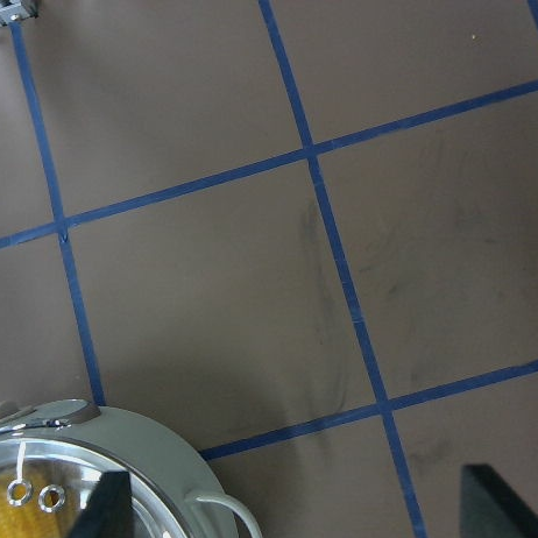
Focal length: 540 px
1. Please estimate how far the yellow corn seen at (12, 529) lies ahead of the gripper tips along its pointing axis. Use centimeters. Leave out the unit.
22.9
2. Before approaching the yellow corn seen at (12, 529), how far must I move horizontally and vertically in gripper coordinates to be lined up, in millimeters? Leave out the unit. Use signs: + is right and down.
(-192, 150)
